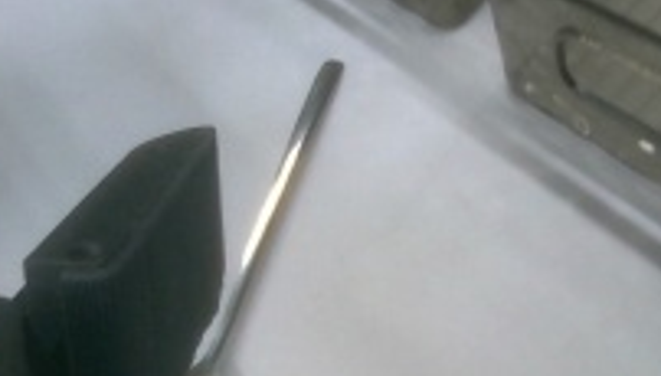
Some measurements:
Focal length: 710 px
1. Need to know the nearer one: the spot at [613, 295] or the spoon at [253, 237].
The spot at [613, 295]
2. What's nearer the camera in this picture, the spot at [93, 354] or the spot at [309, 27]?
The spot at [93, 354]
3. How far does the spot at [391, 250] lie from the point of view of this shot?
25.6 centimetres
